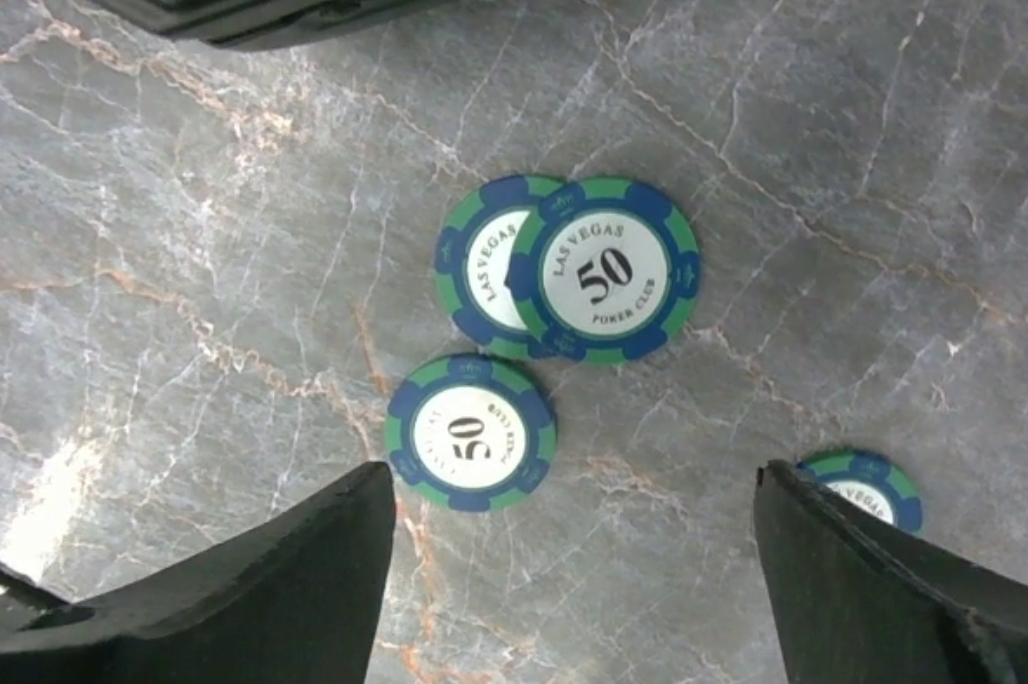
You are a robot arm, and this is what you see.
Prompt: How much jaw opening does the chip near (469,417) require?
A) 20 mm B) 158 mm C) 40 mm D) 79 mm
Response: C

